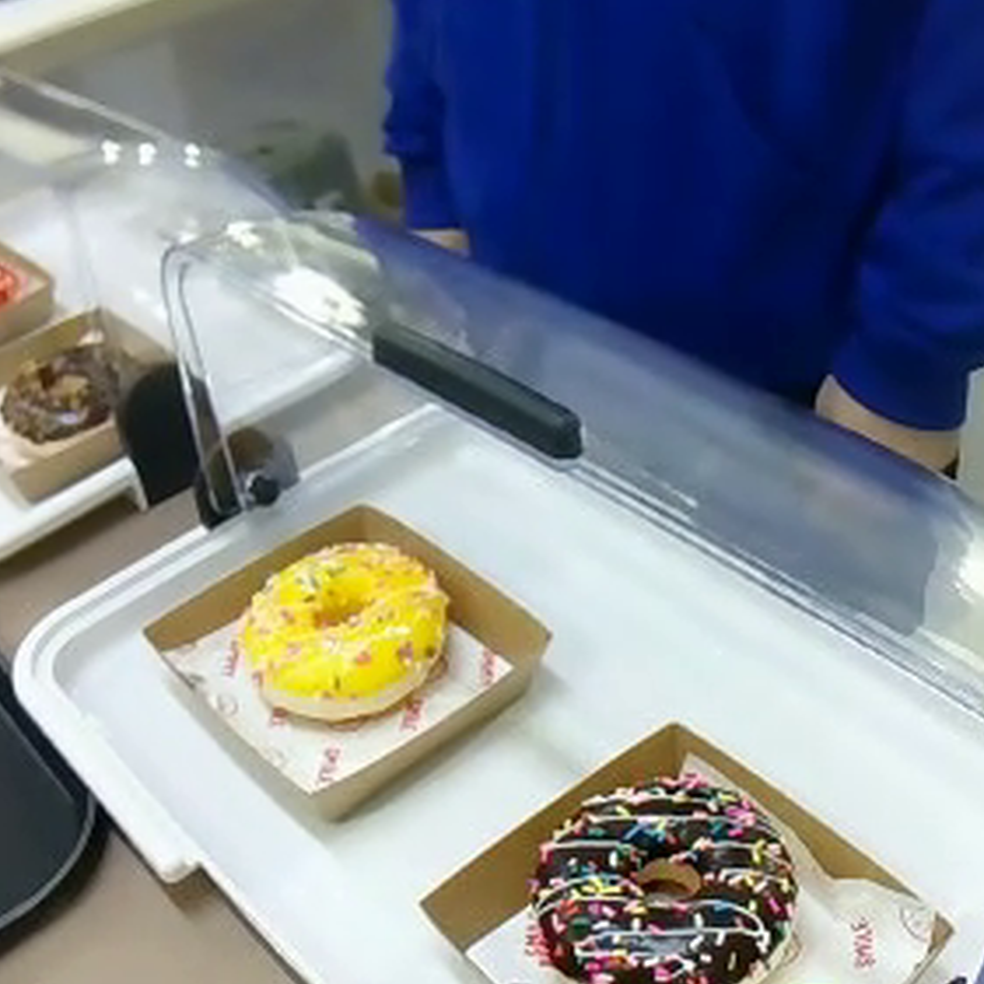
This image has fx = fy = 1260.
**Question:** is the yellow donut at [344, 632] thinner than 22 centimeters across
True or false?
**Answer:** true

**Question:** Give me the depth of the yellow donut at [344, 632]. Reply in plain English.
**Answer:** In camera coordinates, the yellow donut at [344, 632] has a depth of 21.4 inches.

